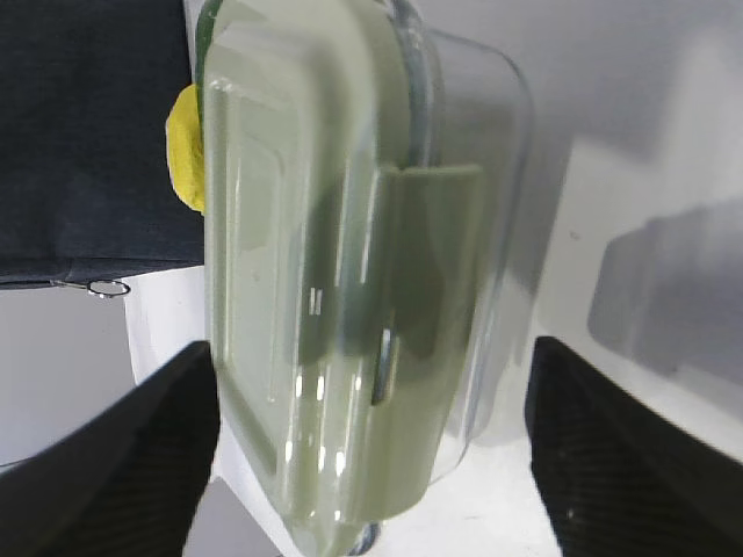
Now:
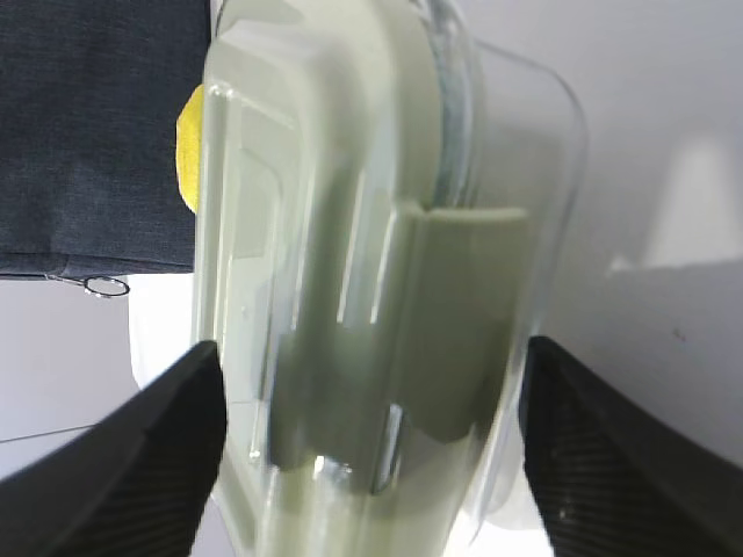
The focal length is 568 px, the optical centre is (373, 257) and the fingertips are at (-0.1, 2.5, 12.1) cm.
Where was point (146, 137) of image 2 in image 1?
[136, 143]
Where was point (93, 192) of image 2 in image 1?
[91, 197]
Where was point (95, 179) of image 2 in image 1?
[92, 185]
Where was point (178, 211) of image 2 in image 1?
[171, 210]
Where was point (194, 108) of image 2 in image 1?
[180, 109]
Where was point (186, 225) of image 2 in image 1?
[179, 222]
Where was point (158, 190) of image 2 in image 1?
[151, 192]
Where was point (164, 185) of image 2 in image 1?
[156, 186]
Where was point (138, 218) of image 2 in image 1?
[135, 219]
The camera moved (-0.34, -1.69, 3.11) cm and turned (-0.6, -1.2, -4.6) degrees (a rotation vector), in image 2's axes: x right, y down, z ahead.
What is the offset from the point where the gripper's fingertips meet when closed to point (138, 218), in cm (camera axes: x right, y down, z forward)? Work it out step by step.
Same point in image 1: (135, 219)
Lens distortion: small
Without the rotation = (135, 219) rotated by (0.6, 1.2, 4.6) degrees = (153, 195)
Shift in y = 195 - 218 = -23 px
Pixels from centre = 195 - 257 = -62 px
Depth = (focal length * move down - pixels from centre * move ahead) / shift = (568 * (-1.69) - (-62) * 3.11) / (-23) = (-959.92 - (-192.82)) / (-23) = -767.1 / (-23) = 33.4 cm
Right of the camera = (x - centre x) * depth / focal length = (138 - 373) * 33.4 / 568 = -13.8 cm
Down from the camera = (y - centre y) * depth / focal length = (218 - 257) * 33.4 / 568 = -2.3 cm
From the fingertips = (right, down, depth) - fingertips = (-13.8, -2.3, 33.4) - (-0.1, 2.5, 12.1) = (-13.7, -4.8, 21.3) cm
Between the fingers? no
